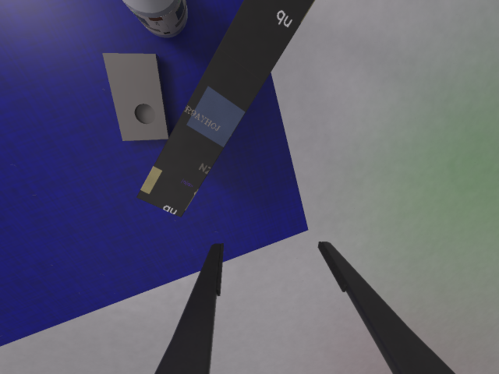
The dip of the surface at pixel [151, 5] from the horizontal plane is 55°.
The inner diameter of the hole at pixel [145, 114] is 28 mm.
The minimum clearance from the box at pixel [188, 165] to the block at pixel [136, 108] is 7 mm.
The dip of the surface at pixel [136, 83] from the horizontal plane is 0°.
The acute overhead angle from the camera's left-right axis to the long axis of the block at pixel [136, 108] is 89°.
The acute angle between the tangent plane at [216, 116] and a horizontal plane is 0°.
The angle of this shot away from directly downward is 24°.
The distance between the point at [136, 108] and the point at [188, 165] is 185 mm.
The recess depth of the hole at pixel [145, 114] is 11 mm.
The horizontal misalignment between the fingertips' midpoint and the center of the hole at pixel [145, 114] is 138 mm.
